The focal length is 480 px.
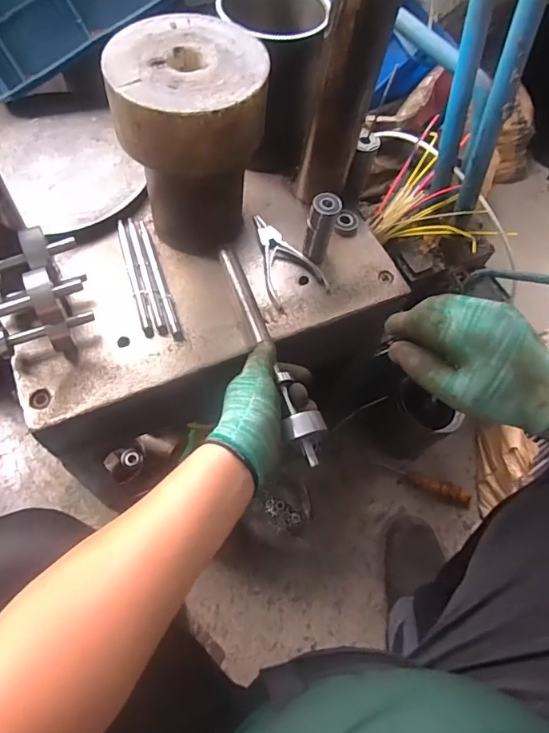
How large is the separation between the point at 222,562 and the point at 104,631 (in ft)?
1.78

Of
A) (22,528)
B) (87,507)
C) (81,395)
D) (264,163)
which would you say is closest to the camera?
(22,528)

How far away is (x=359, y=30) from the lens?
43.7 centimetres

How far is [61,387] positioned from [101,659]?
0.870ft

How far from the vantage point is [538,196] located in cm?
124.5

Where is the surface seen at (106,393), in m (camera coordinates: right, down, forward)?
(-0.175, 0.027, 0.494)

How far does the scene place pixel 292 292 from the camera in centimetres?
56.8

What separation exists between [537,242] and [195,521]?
121.0 cm

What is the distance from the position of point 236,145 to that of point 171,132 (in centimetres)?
6.4

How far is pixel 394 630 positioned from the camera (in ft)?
2.54

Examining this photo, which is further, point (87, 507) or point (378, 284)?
point (87, 507)

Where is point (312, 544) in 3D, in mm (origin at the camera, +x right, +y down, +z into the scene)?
(62, 302, 858)

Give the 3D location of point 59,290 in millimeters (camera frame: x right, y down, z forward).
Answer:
(-206, -74, 445)

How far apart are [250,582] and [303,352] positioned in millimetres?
408

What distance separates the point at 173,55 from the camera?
1.362 feet

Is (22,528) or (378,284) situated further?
(378,284)

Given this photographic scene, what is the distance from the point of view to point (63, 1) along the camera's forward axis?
555 millimetres

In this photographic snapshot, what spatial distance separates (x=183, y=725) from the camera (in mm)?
456

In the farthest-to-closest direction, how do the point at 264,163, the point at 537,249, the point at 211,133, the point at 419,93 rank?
1. the point at 537,249
2. the point at 419,93
3. the point at 264,163
4. the point at 211,133

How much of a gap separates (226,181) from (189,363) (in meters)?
0.22

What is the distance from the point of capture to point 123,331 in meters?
0.53

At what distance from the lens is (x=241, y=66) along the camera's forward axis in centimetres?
40.7
